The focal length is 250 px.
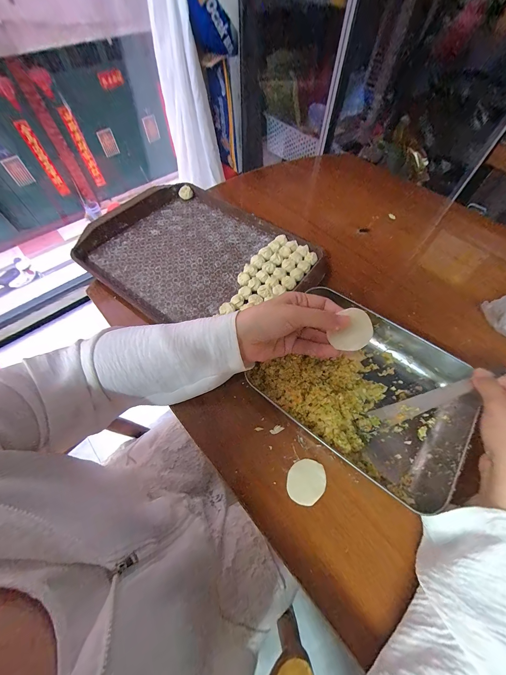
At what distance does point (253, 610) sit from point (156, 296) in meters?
0.549

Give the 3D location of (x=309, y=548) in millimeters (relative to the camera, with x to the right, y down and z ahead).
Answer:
(60, 223, 263)

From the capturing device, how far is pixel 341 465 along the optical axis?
30.1 centimetres

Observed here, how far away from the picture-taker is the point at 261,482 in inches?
11.50

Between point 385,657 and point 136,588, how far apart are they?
0.228 metres

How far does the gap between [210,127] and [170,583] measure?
1.527 meters

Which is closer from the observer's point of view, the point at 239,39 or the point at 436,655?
the point at 436,655

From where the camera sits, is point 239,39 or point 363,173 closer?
point 363,173

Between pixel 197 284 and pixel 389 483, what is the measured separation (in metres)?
0.396

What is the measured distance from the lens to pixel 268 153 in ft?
3.852

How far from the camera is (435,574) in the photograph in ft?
0.718

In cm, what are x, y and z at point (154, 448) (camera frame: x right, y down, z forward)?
(-21.1, 23.9, 53.5)

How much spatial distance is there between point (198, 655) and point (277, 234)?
583 millimetres

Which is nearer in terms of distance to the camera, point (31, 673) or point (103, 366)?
point (31, 673)

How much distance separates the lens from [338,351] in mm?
261

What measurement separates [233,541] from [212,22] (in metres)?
1.623

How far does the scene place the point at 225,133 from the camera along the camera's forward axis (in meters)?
1.188

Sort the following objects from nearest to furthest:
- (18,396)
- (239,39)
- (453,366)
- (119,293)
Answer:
(18,396)
(453,366)
(119,293)
(239,39)

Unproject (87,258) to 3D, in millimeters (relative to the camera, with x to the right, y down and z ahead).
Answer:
(-307, -146, 463)

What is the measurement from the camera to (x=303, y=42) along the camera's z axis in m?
0.888

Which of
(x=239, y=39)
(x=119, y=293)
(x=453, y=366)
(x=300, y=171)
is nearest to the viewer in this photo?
(x=453, y=366)

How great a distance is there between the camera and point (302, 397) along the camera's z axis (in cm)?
29.9

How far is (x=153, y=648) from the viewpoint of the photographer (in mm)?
213
